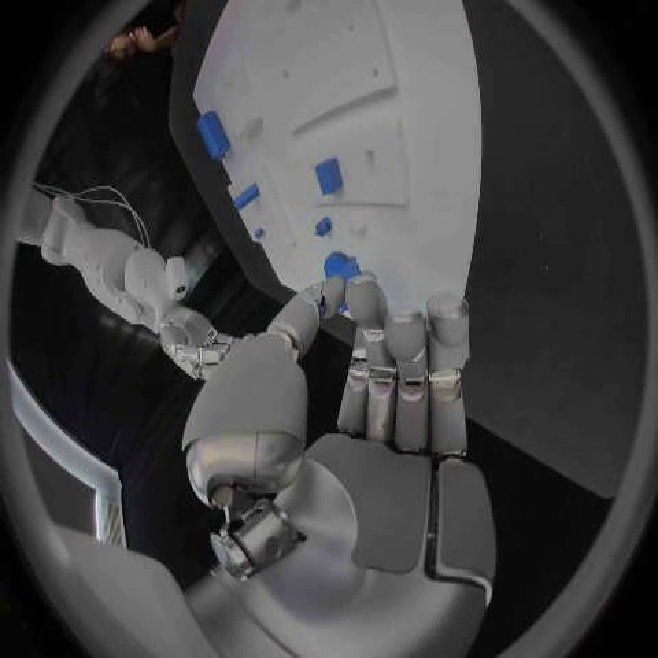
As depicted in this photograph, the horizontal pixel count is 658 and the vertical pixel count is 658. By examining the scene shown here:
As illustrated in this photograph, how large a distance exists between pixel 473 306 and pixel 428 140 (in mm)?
119

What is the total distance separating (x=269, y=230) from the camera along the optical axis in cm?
27.9

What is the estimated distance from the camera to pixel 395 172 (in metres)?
0.11

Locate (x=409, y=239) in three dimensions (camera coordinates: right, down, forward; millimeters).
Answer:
(66, -60, 143)

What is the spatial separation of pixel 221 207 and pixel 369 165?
1.552ft

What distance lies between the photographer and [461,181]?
3.41 inches

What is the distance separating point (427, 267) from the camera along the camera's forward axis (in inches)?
5.80

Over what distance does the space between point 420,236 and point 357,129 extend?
83 mm

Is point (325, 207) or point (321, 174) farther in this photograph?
point (325, 207)

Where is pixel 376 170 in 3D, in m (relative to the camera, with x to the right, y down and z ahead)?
(0.032, -0.093, 0.115)

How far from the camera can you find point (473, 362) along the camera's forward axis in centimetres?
17.4

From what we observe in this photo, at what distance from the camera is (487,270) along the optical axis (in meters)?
0.11

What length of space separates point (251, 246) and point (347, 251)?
0.33 m

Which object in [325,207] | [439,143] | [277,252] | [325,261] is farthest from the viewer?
[277,252]

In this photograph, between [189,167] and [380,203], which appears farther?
[189,167]

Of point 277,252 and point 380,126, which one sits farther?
point 277,252

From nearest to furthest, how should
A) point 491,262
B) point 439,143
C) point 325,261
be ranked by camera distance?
point 439,143, point 491,262, point 325,261

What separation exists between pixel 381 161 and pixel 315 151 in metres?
0.07

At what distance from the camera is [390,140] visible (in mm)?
95

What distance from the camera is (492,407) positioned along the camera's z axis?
0.603ft

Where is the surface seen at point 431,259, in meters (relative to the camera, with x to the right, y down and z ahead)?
(0.084, -0.046, 0.140)

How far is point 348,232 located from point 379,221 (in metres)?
0.04

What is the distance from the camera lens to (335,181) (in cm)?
13.5
